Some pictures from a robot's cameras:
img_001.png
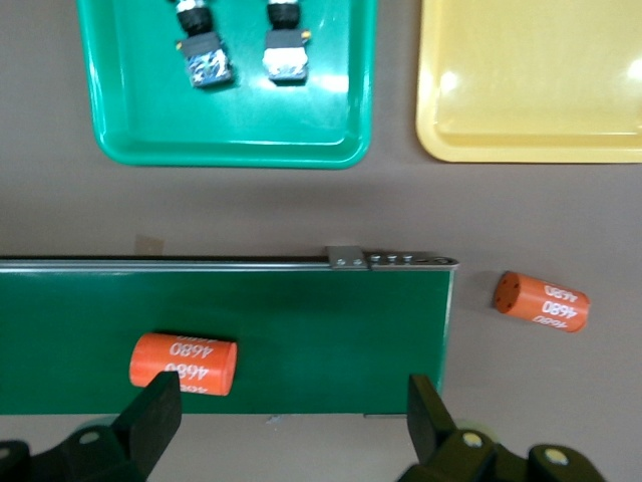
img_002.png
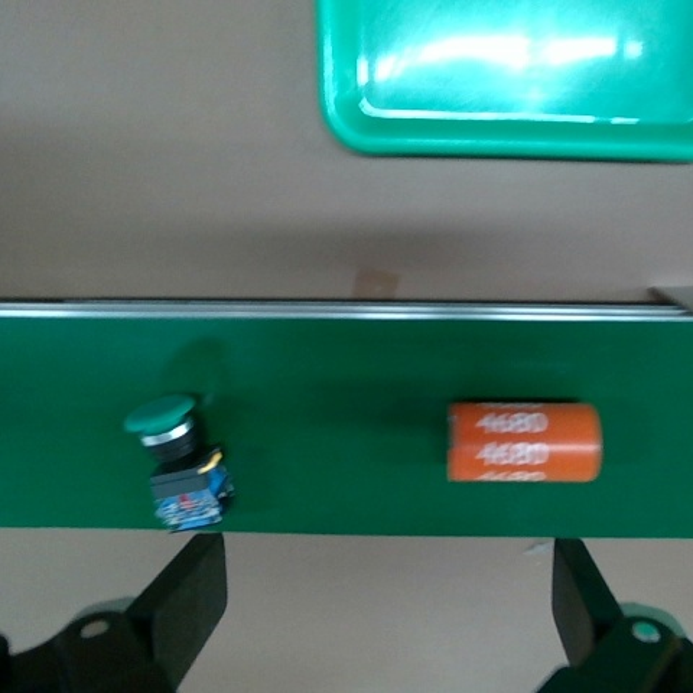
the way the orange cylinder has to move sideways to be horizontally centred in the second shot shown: left.
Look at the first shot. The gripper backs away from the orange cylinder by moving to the right.
